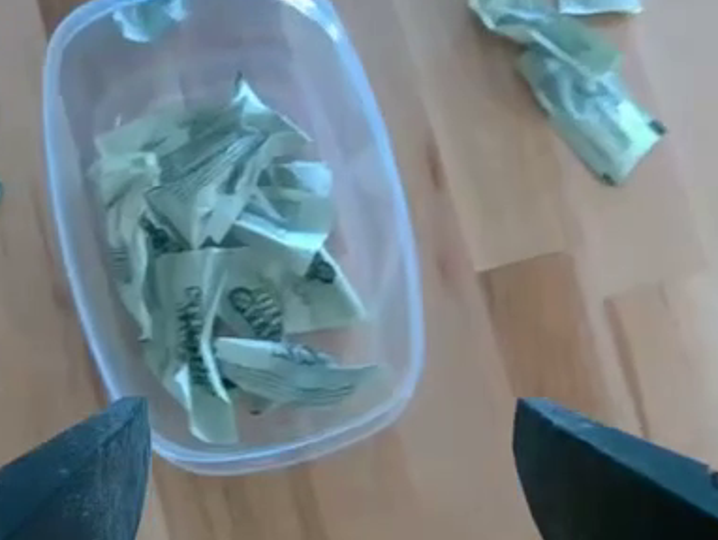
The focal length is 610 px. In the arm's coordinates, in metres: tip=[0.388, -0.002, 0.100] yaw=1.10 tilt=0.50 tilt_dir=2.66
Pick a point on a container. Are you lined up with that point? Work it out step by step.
Container: at (262, 31)
Where the gripper would land: (314, 411)
Offset right in the picture ≈ -0.018 m
Offset up in the picture ≈ 0.142 m
Picture right, in the arm's axes = (cos(yaw), sin(yaw)) = (cos(1.10), sin(1.10)) = (0.454, 0.891)
Picture up, in the arm's axes = (-sin(yaw), cos(yaw)) = (-0.891, 0.454)
Move = offset right × picture right + offset up × picture up = -0.018 × (0.454, 0.891) + 0.142 × (-0.891, 0.454) = (-0.135, 0.048) m
New position = tip + move = (0.388, -0.002) + (-0.135, 0.048) = (0.253, 0.046) m
Distance to move = √((-0.135)² + 0.048²) = 0.143 m
Lined up (within 0.02 m)? 0.143 ≥ 0.02, so no
